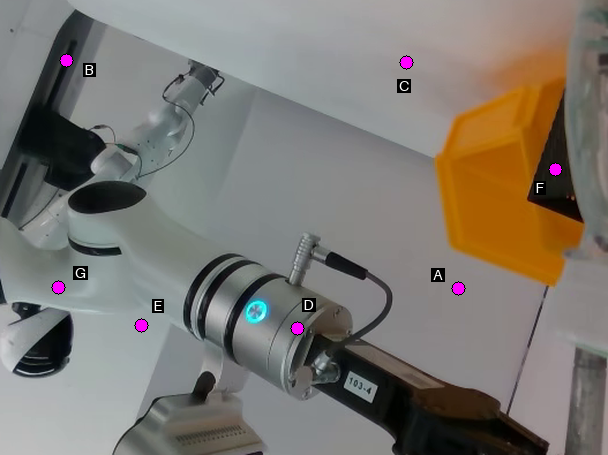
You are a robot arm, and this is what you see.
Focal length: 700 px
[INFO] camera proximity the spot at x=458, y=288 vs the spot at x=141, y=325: the spot at x=458, y=288
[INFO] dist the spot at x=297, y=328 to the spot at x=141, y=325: 2.138 metres
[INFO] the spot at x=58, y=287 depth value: 0.520 metres
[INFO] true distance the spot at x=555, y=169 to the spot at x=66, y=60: 1.906 metres
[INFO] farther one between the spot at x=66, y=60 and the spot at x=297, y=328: the spot at x=66, y=60
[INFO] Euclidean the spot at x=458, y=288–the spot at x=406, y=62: 0.355 metres
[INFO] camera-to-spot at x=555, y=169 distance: 0.332 metres
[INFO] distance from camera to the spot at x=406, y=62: 0.534 metres
